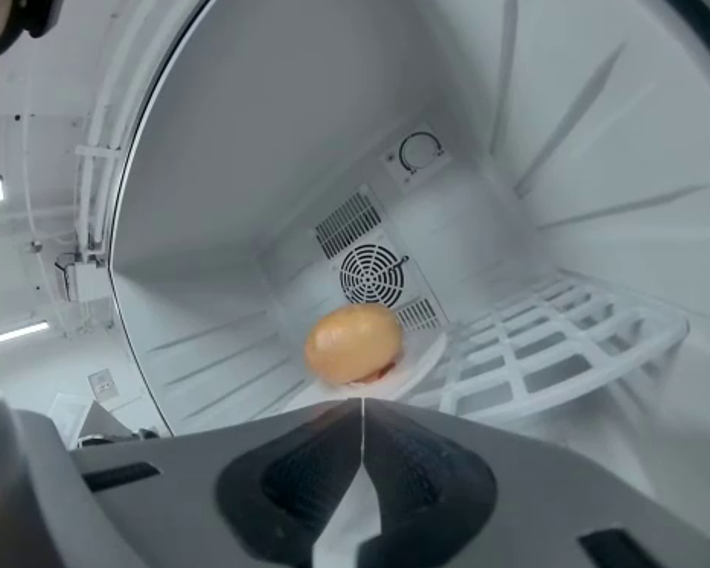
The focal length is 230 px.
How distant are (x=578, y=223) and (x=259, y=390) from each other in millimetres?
351

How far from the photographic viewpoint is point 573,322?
3.72 inches

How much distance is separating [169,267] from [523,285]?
15.70 inches

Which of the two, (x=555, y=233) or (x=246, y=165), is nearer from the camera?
(x=555, y=233)

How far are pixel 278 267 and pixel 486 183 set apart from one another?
0.294 m

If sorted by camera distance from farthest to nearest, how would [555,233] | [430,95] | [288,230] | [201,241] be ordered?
1. [288,230]
2. [201,241]
3. [430,95]
4. [555,233]

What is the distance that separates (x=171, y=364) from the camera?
207 mm

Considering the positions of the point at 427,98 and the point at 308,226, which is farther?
the point at 308,226

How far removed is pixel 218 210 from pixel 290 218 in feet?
0.334

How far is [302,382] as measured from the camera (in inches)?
12.81

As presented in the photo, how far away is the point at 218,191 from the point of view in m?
0.197

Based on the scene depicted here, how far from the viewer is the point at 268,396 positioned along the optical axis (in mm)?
277

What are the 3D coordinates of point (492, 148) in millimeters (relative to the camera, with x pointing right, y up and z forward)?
(112, 113, 156)

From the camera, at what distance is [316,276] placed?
12.25 inches

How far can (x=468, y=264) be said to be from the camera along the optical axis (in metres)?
0.218

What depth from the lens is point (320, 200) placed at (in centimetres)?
28.6

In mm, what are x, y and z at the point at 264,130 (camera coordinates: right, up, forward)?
(-74, 124, 160)

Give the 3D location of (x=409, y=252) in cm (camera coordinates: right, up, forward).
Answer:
(5.9, 3.5, 24.5)

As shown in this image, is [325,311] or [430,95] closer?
[430,95]

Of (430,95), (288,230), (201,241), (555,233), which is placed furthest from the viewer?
(288,230)

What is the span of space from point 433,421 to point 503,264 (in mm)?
185

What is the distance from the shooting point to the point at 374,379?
6.71 inches

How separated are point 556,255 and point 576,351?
0.115 m
